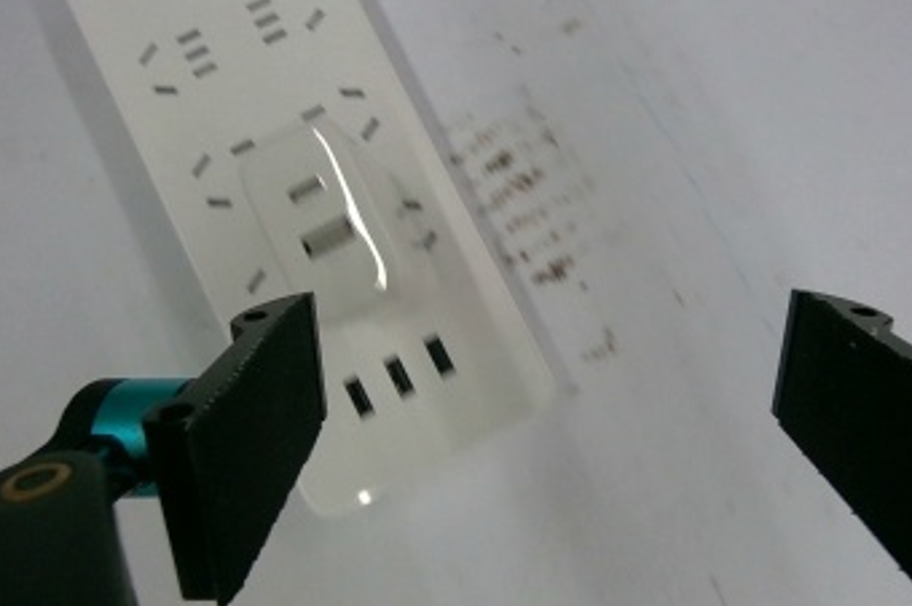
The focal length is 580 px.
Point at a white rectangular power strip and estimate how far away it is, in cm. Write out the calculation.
Pixel: (296, 164)
Edge pixels: (187, 248), (426, 132)
Apparent span = √((426 − 187)² + (248 − 132)²) = 266 px
Real span ≈ 8.4 cm
Distance from the camera = focal length × real span / apparent span = 580 × 8.4 / 266 = 18.3 cm
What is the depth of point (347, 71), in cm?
18.9
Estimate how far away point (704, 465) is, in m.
0.21
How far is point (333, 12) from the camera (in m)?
0.19
